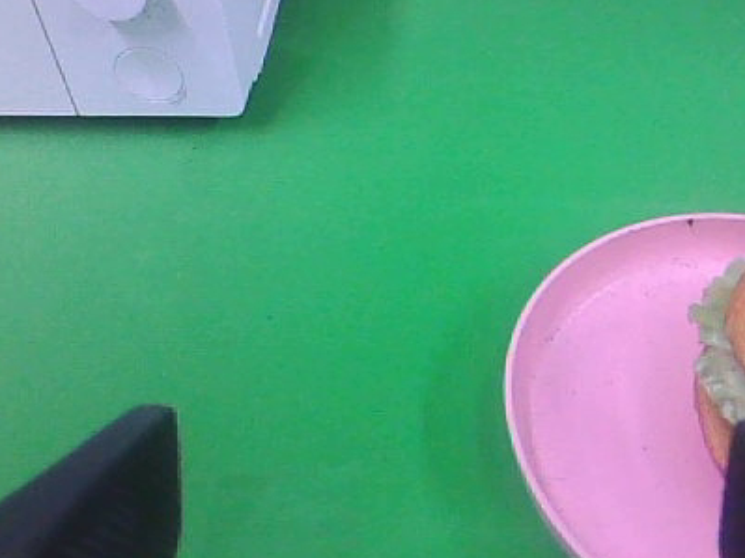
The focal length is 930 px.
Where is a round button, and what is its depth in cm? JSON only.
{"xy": [148, 73], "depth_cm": 49.4}
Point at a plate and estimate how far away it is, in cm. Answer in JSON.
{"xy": [624, 482], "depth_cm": 38.5}
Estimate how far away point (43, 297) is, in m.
0.458
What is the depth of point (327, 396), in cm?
41.7
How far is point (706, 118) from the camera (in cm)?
54.9
